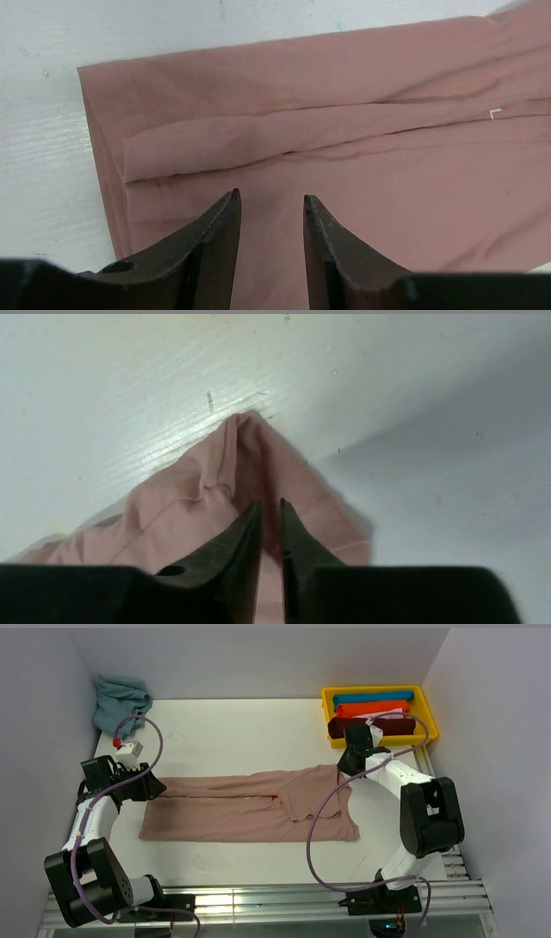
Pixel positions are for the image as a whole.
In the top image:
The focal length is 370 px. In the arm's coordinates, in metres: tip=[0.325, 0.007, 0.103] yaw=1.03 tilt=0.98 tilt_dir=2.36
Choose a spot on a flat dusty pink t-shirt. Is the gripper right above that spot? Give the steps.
Flat dusty pink t-shirt: pixel (362, 110)
Spot straight below the gripper: (228, 193)
Offset right in the image ~ 0.094 m
Offset up in the image ~ 0.060 m
Image right, in the arm's axes = (cos(yaw), sin(yaw)) = (cos(1.03), sin(1.03)) = (0.515, 0.857)
Image up, in the arm's axes = (-sin(yaw), cos(yaw)) = (-0.857, 0.515)
Move = offset right * image right + offset up * image up = 0.094 * (0.515, 0.857) + 0.060 * (-0.857, 0.515) = (-0.003, 0.111) m
Target = tip + move = (0.325, 0.007) + (-0.003, 0.111) = (0.322, 0.118) m
Distance to move = sqrt((-0.003)**2 + 0.111**2) = 0.111 m
Lined up (within 0.02 m)? 0.111 >= 0.02, so no
